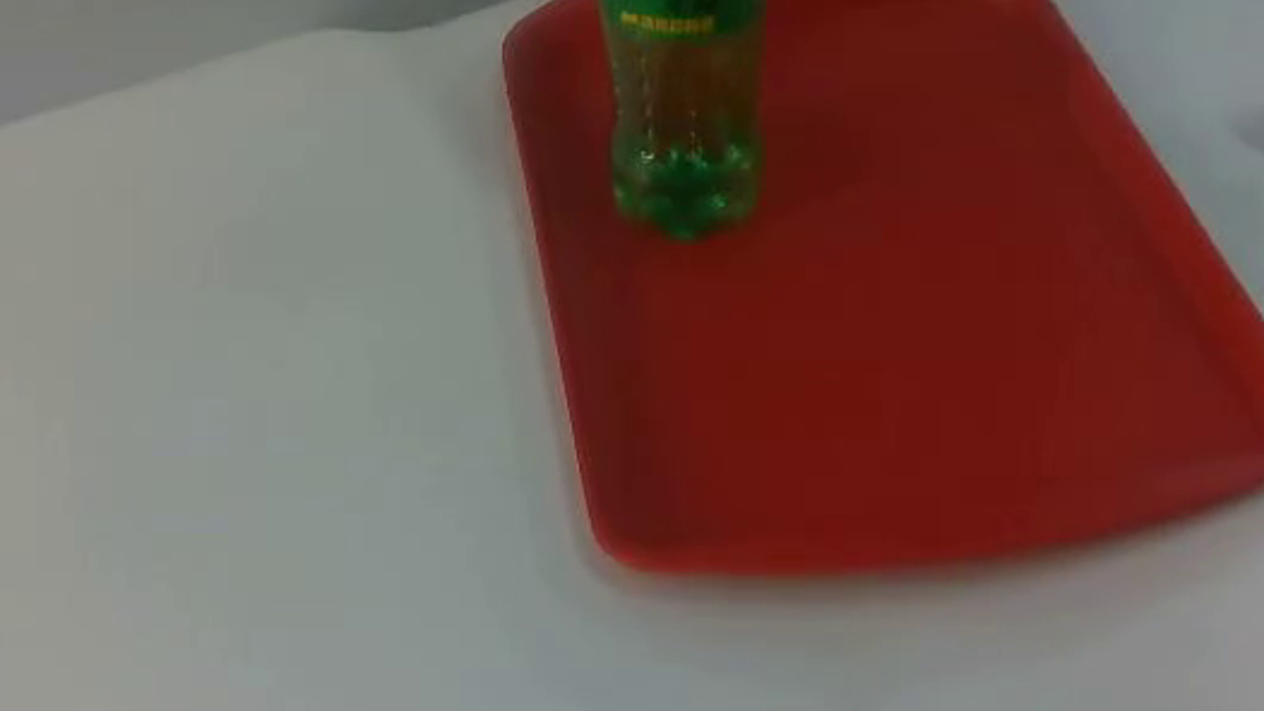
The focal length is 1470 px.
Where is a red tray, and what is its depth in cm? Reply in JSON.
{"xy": [972, 342], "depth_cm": 56.4}
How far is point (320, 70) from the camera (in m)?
0.73
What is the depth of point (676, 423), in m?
0.55
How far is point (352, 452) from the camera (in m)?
0.55
